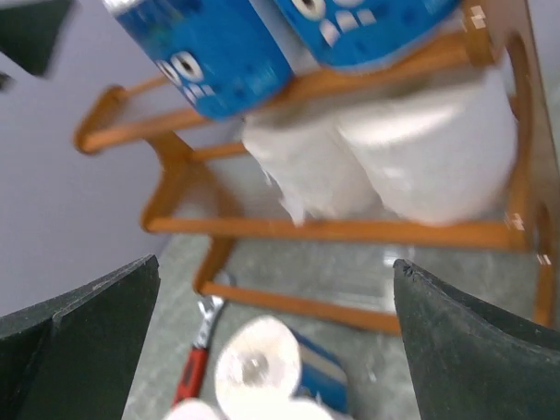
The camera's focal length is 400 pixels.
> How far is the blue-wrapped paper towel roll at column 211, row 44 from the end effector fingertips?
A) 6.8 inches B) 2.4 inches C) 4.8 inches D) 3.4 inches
A
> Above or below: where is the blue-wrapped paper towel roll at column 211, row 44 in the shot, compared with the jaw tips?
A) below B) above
B
